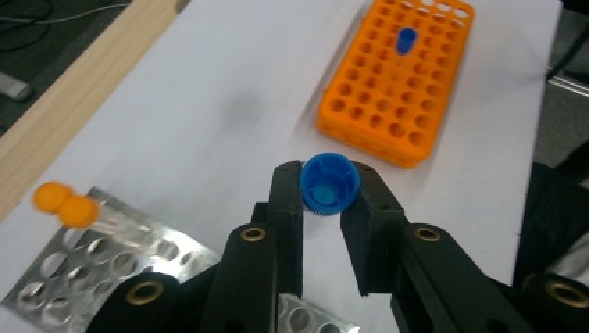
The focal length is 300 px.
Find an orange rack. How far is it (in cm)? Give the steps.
Position in the image: (384, 104)
Edge pixels: (346, 54), (451, 90)
Span in pixels = sqrt((451 - 346)**2 + (90 - 54)**2) = 111 px
Physical span ~ 12.5 cm
Depth = focal length * physical span / span in pixels = 300 * 12.5 / 111 = 33.8 cm
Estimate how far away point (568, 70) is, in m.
1.24
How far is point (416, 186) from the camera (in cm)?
34.1
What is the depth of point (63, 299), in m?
0.22
